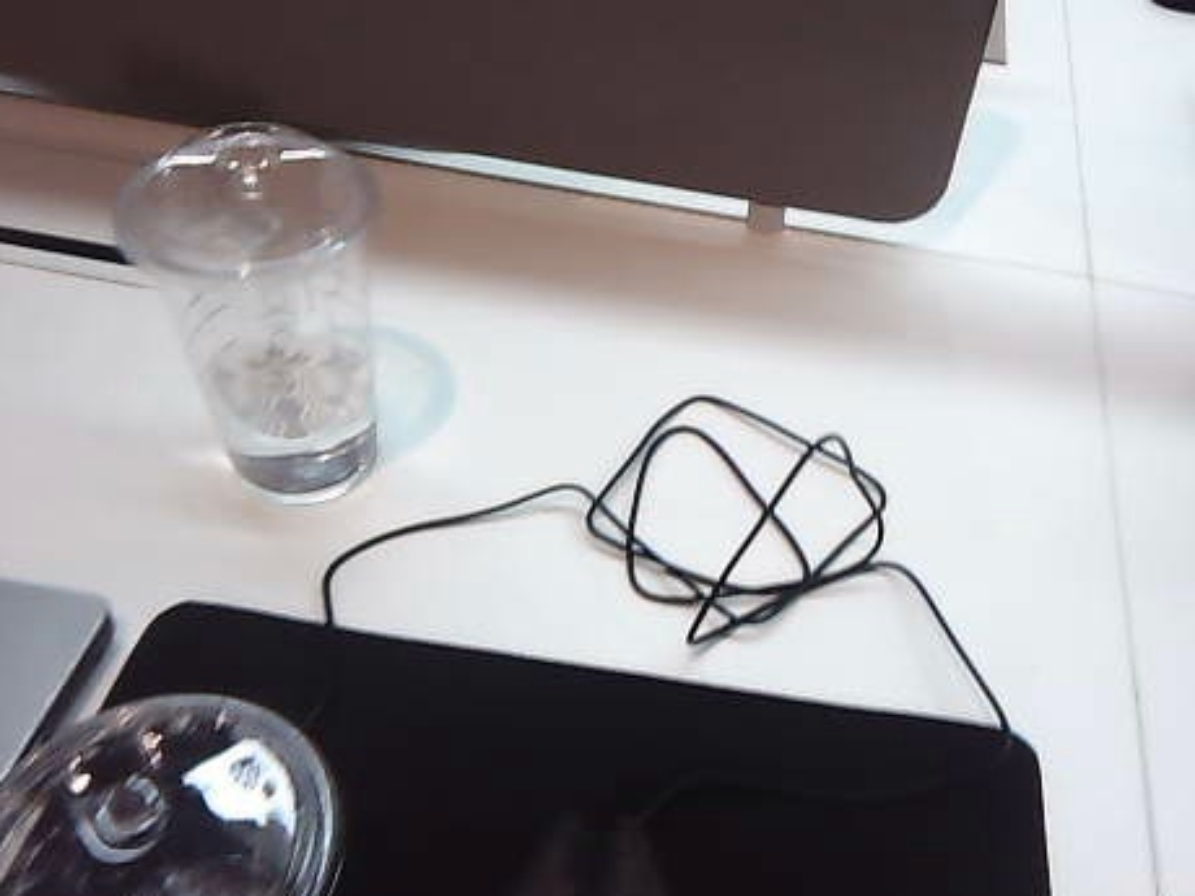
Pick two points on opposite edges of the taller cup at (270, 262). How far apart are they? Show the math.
Physical size ≈ 16.2 cm
Opposite edges: (204, 133), (373, 463)
Apparent size = √((373 − 204)² + (463 − 133)²) = 371 px
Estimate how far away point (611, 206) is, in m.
0.729
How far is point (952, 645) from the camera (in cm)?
51.2
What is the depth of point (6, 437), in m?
0.551
